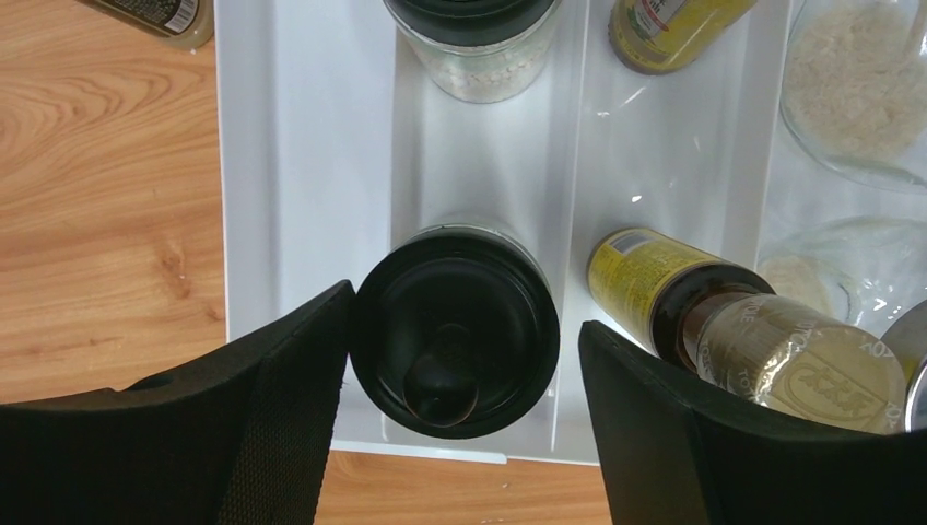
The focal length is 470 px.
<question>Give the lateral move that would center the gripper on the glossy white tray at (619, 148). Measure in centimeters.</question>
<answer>Right 7.1 cm</answer>
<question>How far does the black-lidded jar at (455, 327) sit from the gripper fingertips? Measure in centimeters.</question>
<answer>About 2.4 cm</answer>
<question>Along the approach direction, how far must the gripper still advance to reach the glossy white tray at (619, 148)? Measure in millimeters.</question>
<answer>About 112 mm</answer>
